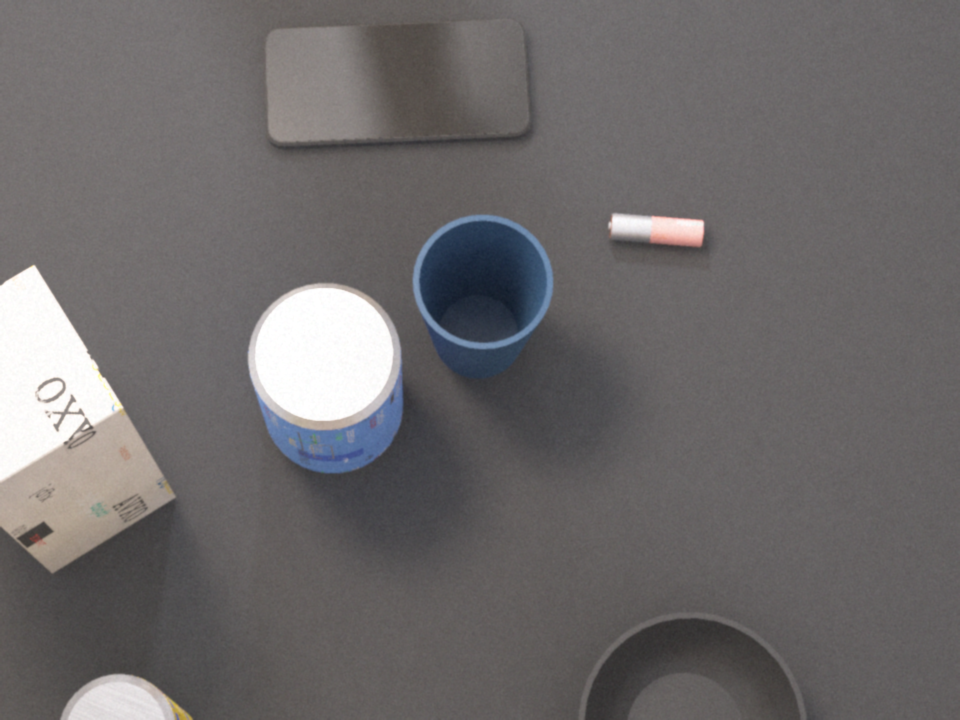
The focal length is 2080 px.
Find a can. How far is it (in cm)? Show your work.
Position in the image: (328, 377)
Opposite edges: (258, 400), (400, 355)
Size in the image = √((400 - 258)² + (400 - 355)²) = 149 px
Real size ≈ 7.2 cm
Depth = focal length · real size / size in the image = 2080 · 7.2 / 149 = 100.5 cm
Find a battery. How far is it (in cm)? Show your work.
Position in the image: (656, 230)
Opposite edges: (608, 226), (702, 233)
Size in the image = √((702 - 608)² + (233 - 226)²) = 94 px
Real size ≈ 5.1 cm
Depth = focal length · real size / size in the image = 2080 · 5.1 / 94 = 112.9 cm
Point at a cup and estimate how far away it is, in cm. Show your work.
Position in the image: (482, 292)
Opposite edges: (437, 350), (520, 226)
Size in the image = √((520 - 437)² + (350 - 226)²) = 149 px
Real size ≈ 7.8 cm
Depth = focal length · real size / size in the image = 2080 · 7.8 / 149 = 108.9 cm
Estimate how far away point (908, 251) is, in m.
1.144
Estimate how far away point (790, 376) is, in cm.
112.4
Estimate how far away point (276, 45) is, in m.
1.156
